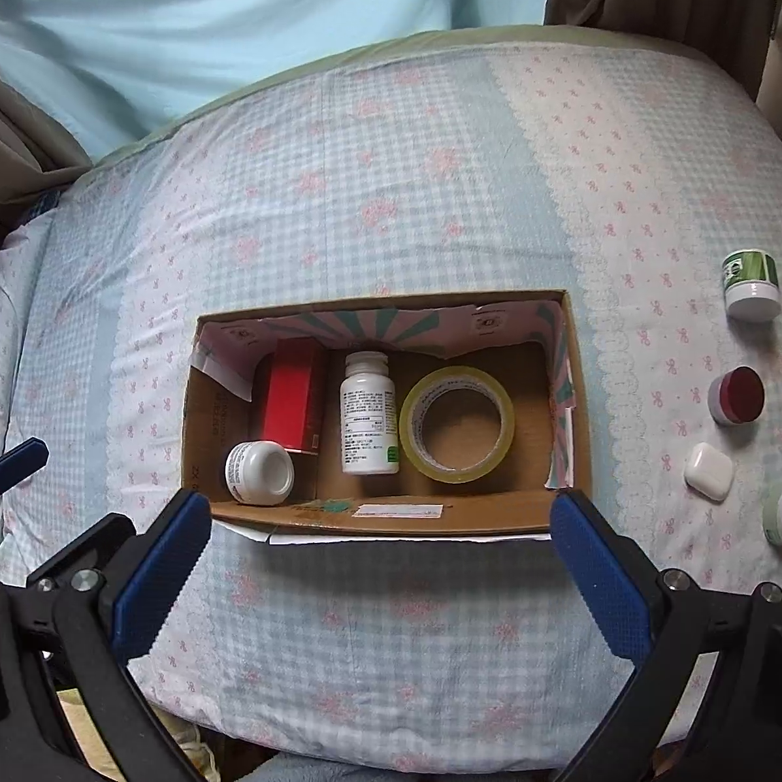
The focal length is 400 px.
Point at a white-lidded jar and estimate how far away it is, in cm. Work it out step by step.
Location: (368, 438)
Opposite edges: (367, 351), (370, 473)
Apparent size = √((370 − 367)² + (473 − 351)²) = 122 px
Physical size ≈ 10.7 cm
Distance = focal length × physical size ÷ apparent size = 400 × 10.7 ÷ 122 = 35.1 cm
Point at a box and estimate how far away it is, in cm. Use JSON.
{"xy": [509, 500], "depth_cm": 30.2}
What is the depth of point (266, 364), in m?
0.415
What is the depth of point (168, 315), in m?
0.483
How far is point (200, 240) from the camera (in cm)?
50.0
